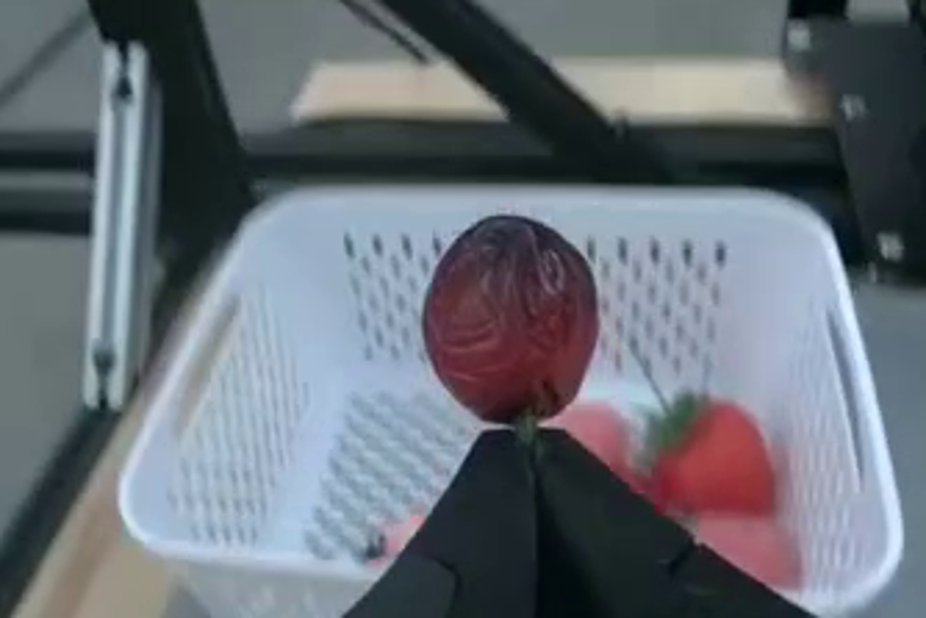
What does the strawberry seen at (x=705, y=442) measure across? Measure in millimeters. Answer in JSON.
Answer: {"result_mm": 36}
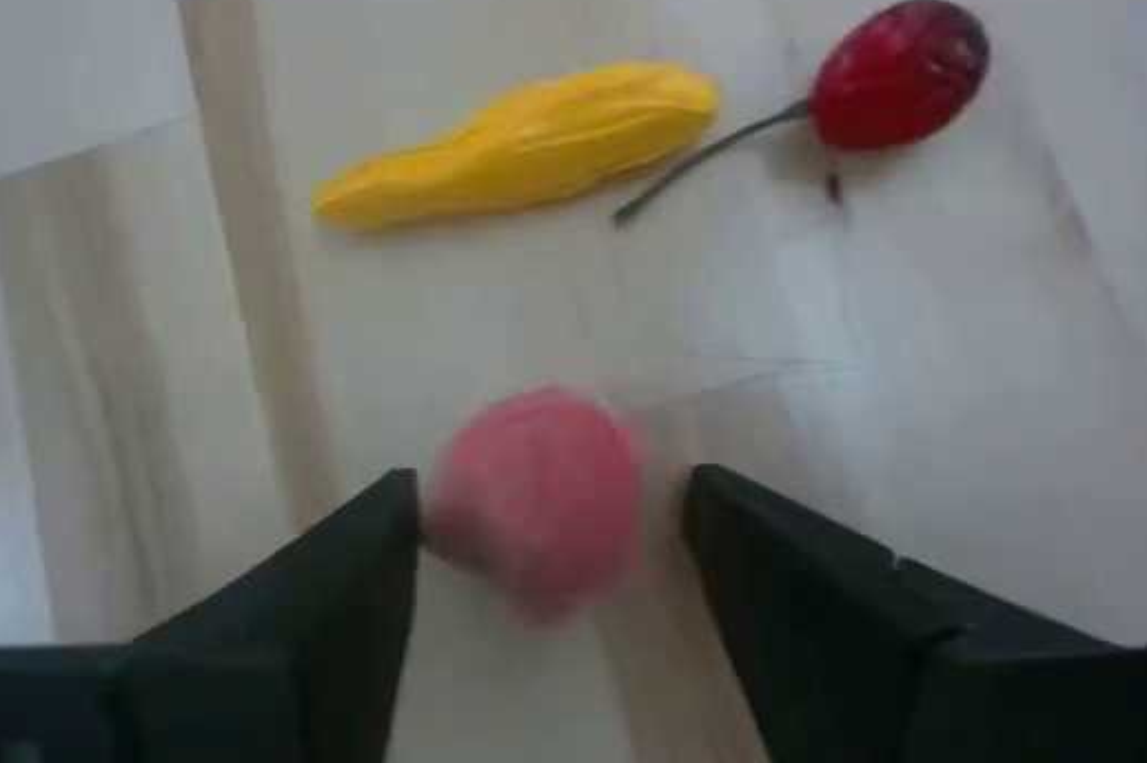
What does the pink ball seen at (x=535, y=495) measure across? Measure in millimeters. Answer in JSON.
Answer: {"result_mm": 30}
